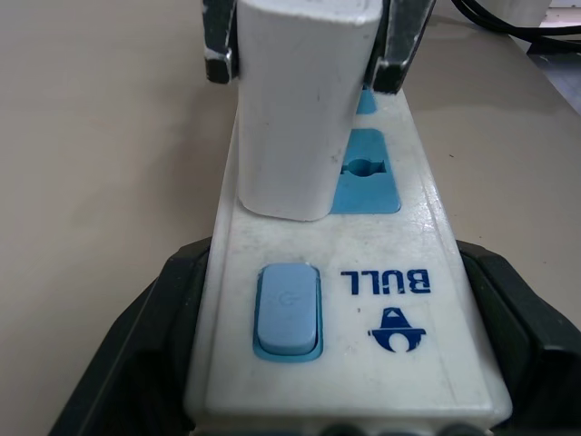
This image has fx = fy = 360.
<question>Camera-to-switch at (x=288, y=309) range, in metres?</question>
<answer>0.069</answer>
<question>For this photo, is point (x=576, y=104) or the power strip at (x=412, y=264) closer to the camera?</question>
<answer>power strip at (x=412, y=264)</answer>
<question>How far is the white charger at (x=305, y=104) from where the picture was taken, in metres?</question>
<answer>0.065</answer>
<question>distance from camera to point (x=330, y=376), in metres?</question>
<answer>0.064</answer>
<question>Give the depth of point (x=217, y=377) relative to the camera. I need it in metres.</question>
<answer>0.064</answer>
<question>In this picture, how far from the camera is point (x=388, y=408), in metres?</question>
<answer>0.061</answer>
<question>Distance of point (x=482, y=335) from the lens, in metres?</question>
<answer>0.070</answer>
